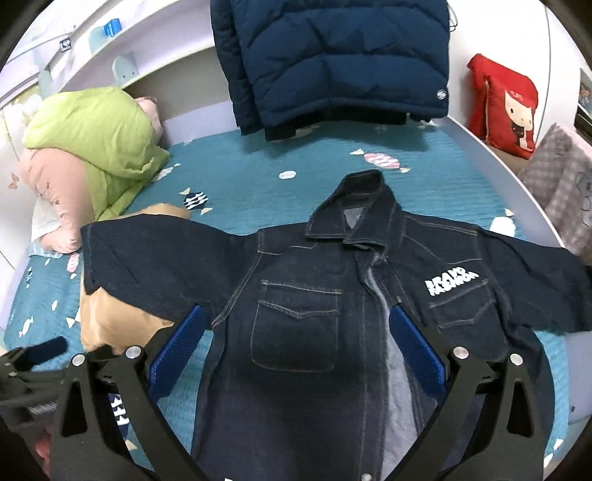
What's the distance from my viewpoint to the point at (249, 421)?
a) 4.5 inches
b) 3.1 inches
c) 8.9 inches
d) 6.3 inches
c

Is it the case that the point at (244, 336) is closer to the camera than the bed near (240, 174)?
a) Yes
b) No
a

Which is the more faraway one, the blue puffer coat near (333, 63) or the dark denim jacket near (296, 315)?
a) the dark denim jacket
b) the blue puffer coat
b

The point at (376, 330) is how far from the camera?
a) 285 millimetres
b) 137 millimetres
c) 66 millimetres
a

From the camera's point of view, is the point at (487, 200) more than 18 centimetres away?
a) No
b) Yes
b

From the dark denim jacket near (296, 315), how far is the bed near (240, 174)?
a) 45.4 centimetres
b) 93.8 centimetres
a

